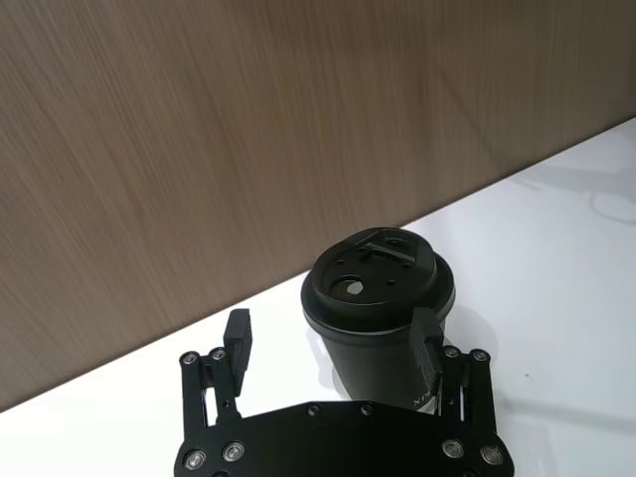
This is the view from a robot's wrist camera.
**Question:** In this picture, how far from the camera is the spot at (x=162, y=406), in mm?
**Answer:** 304 mm from the camera.

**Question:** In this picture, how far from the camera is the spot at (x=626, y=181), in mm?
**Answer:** 447 mm from the camera.

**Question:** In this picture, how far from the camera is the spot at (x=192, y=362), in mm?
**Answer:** 149 mm from the camera.

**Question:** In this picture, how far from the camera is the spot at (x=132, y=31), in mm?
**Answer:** 267 mm from the camera.

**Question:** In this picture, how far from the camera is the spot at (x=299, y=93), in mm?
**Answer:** 338 mm from the camera.

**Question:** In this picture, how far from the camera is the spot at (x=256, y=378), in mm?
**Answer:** 309 mm from the camera.

